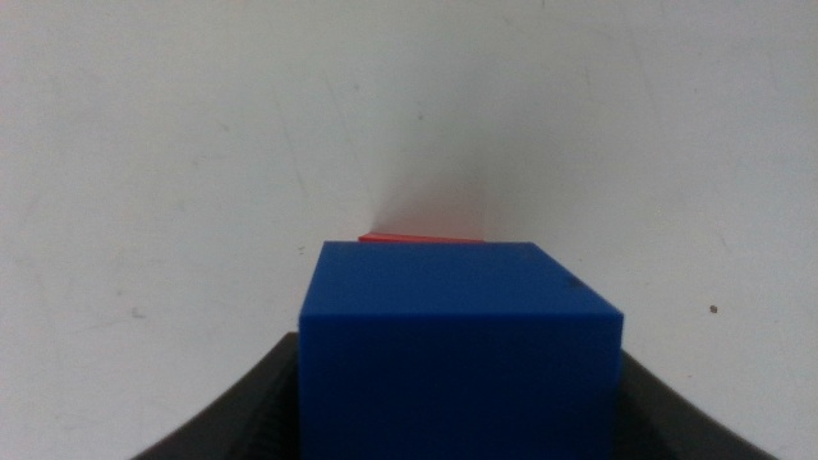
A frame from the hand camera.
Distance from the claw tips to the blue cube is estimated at 0.9 in.
